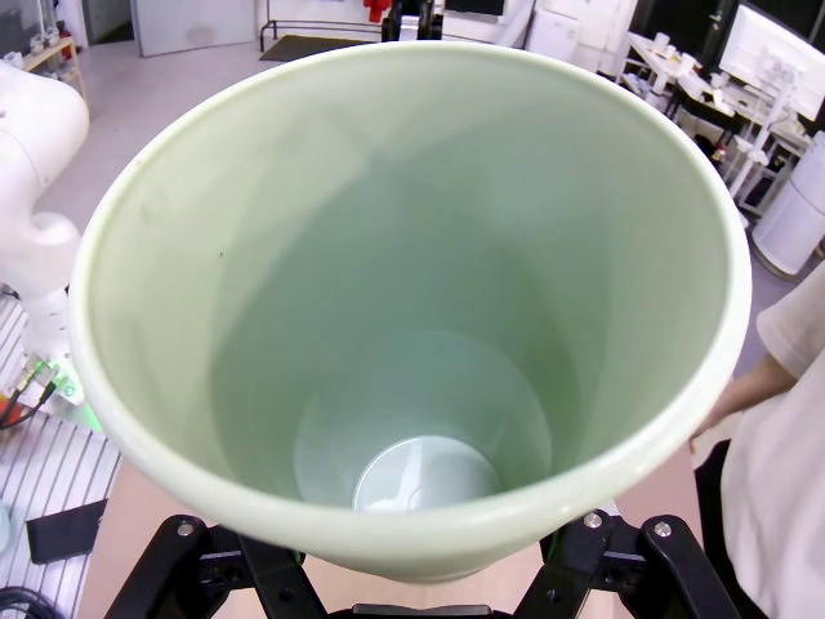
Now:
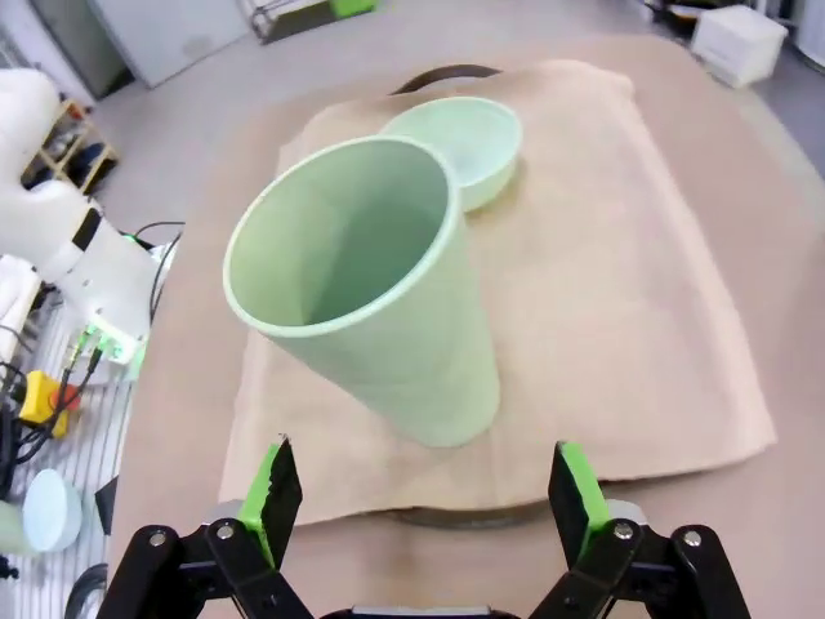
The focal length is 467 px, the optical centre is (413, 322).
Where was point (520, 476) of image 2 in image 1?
out of view
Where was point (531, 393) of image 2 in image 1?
[453, 588]
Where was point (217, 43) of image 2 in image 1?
[221, 38]
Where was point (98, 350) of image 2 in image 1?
[53, 383]
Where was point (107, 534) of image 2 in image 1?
[35, 563]
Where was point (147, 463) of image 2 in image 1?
[125, 551]
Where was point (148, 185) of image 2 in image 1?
[108, 159]
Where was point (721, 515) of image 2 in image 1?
out of view
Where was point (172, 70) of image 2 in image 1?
[169, 47]
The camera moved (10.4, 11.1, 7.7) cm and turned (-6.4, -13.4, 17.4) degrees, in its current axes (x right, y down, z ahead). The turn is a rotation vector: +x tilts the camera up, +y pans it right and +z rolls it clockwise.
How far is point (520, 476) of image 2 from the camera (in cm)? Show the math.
Match in image 1: out of view, so can't triangulate
Estimated depth ≈ 24.5 cm
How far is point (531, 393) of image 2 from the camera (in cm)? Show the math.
Match in image 1: (453, 588)
Lens distortion: too large to triangulate
Estimated depth ≈ 26.8 cm
